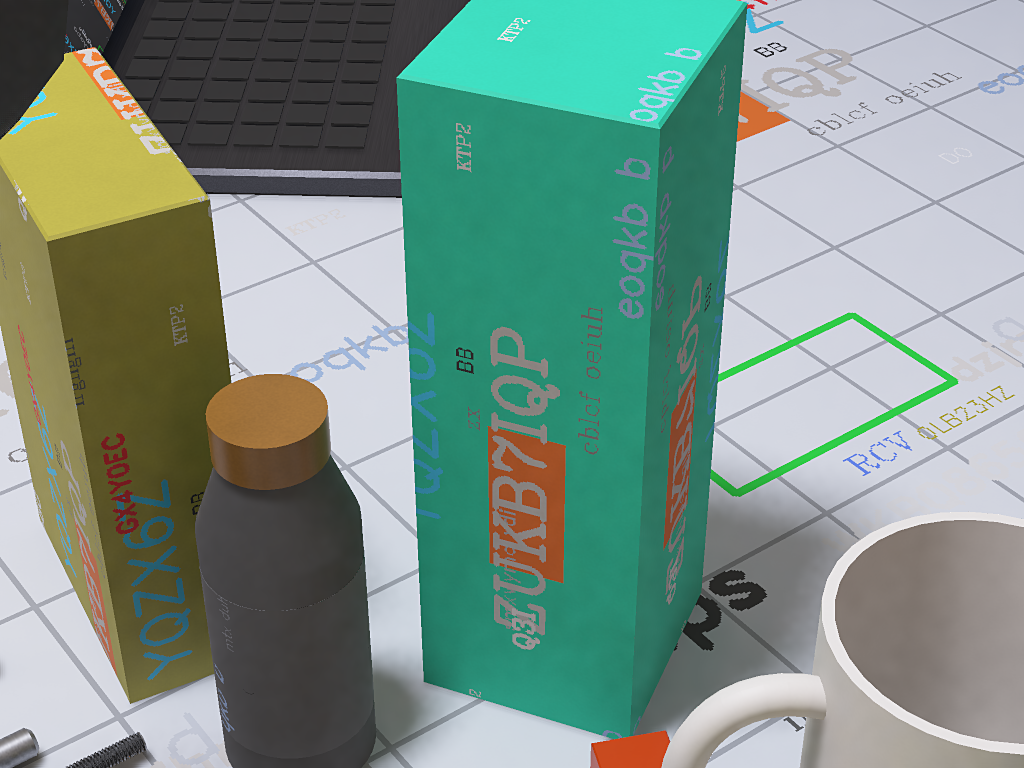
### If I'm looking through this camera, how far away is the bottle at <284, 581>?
47.1cm

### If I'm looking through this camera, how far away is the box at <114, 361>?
47.7cm

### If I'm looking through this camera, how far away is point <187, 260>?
47.1cm

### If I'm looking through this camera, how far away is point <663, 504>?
50.3cm

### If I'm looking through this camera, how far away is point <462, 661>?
54.0cm

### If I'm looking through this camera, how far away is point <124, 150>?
48.2cm

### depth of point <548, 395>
47.0cm

